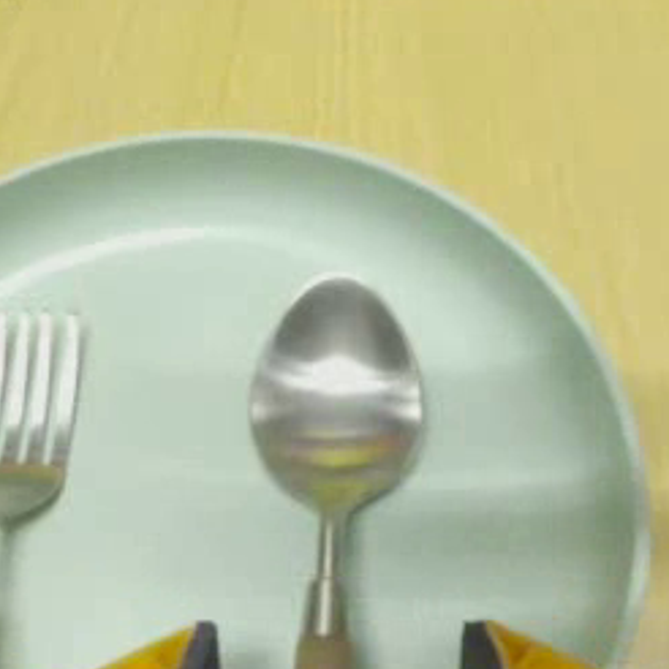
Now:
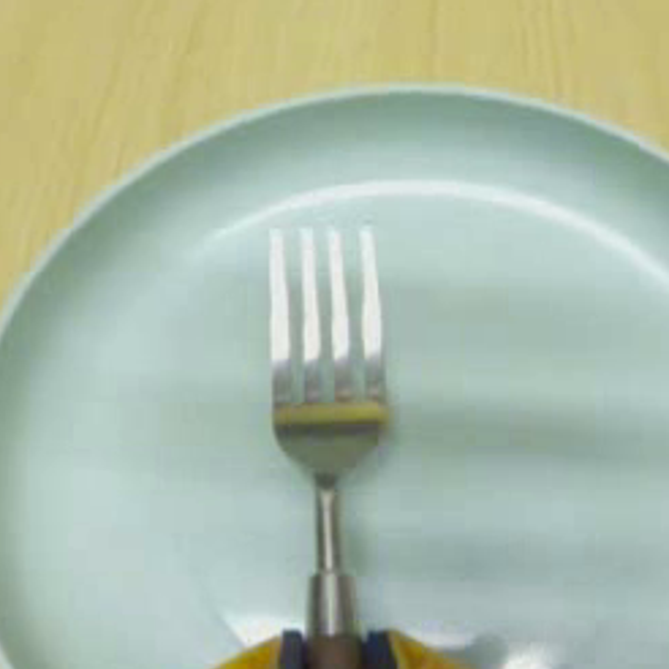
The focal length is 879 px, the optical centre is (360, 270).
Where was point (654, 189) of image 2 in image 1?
[407, 213]
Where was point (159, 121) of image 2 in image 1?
out of view
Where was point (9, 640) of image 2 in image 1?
out of view
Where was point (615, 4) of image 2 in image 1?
[414, 38]
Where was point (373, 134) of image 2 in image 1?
[129, 189]
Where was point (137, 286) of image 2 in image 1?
out of view
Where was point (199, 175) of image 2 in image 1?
out of view
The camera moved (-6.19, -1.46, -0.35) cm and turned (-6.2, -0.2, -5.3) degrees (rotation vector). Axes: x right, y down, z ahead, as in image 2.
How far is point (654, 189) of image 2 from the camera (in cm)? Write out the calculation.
Same point in image 1: (407, 213)
Lens distortion: too large to triangulate
Estimated depth ≈ 22.1 cm
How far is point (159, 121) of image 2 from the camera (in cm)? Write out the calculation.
Same point in image 1: out of view, so can't triangulate
Estimated depth ≈ 26.3 cm
